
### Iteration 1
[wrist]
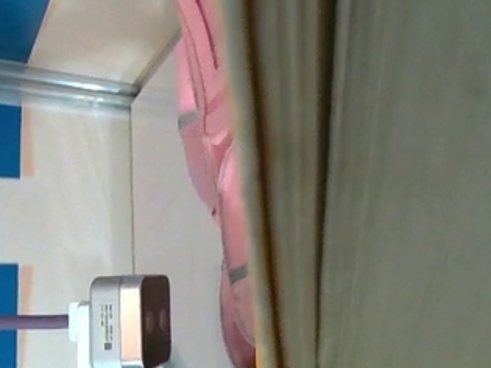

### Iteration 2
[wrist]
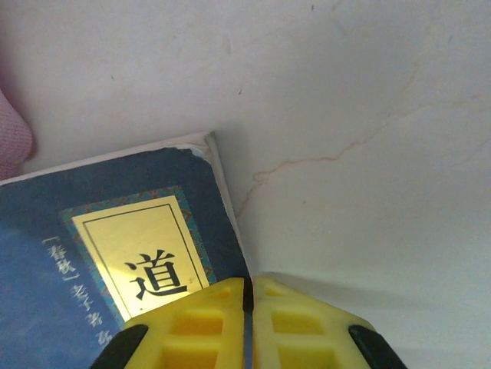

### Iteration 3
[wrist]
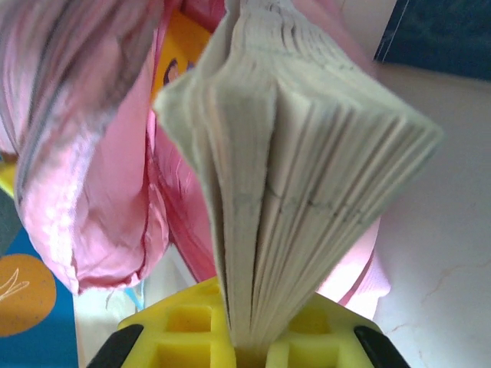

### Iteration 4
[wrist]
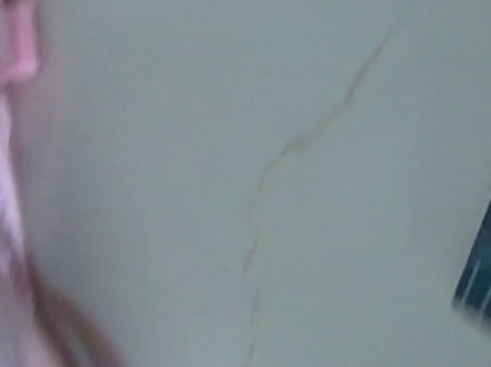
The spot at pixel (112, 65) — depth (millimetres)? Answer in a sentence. The range from the camera to the spot at pixel (112, 65) is 269 mm.
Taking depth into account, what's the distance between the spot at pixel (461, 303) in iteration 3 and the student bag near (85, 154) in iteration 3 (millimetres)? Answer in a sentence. Between the spot at pixel (461, 303) in iteration 3 and the student bag near (85, 154) in iteration 3, the distance is 237 mm.
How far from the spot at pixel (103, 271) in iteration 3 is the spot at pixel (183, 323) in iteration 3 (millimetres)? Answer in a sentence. The spot at pixel (183, 323) in iteration 3 and the spot at pixel (103, 271) in iteration 3 are 198 mm apart.
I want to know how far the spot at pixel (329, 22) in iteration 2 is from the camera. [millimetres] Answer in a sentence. The spot at pixel (329, 22) in iteration 2 lies at roughly 66 mm from the camera.
